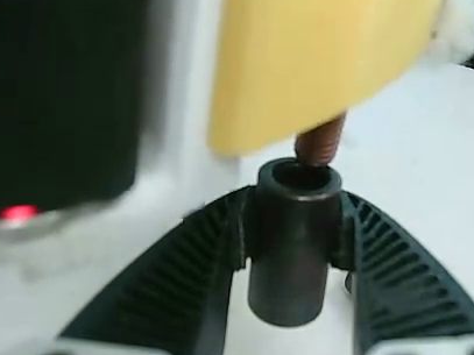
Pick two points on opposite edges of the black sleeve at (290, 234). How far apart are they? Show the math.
Physical size ≈ 4.0 cm
Opposite edges: (273, 325), (304, 163)
Size in the image = √((304 - 273)² + (325 - 163)²) = 165 px
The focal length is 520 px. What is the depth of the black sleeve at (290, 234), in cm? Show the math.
Depth = focal length × physical size / size in the image = 520 × 4.0 / 165 = 12.6 cm
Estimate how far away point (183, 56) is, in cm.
5.5
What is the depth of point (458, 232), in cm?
28.9
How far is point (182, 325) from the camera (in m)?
0.08
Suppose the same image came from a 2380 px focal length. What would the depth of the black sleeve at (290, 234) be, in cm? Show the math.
Depth = focal length × physical size / size in the image = 2380 × 4.0 / 165 = 57.7 cm
